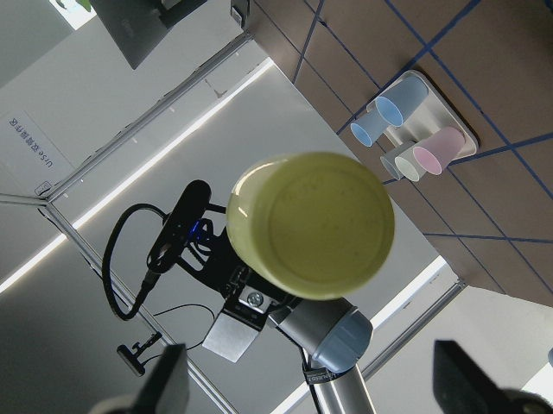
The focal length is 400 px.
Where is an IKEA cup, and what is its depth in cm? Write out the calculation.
Location: (369, 127)
Edges: (360, 117), (379, 137)
Size in the image = sqrt((379 - 360)**2 + (137 - 117)**2) = 28 px
Actual size ~ 6.9 cm
Depth = focal length * actual size / size in the image = 400 * 6.9 / 28 = 98.6 cm
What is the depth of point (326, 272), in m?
0.21
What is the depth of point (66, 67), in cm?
259.1
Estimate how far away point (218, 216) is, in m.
0.41
